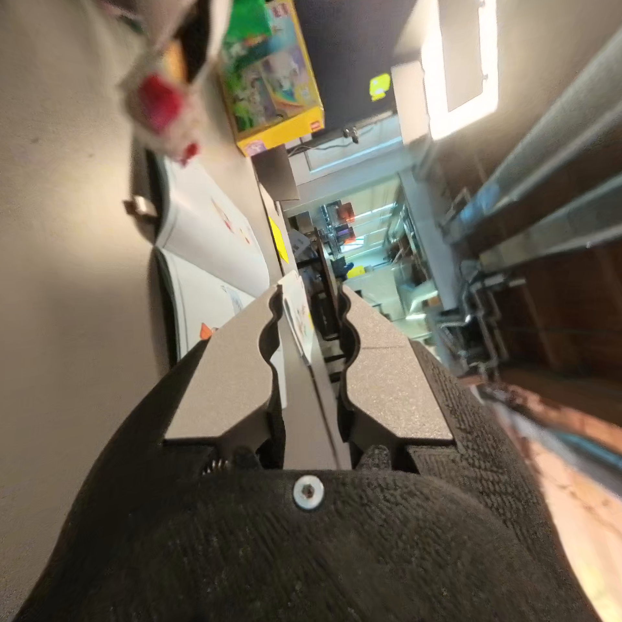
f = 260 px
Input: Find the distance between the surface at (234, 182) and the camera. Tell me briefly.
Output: The surface at (234, 182) sits about 35.4 cm away.
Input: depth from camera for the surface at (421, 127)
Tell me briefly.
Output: The depth is 71.8 cm.
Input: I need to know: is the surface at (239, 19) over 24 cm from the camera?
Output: Yes
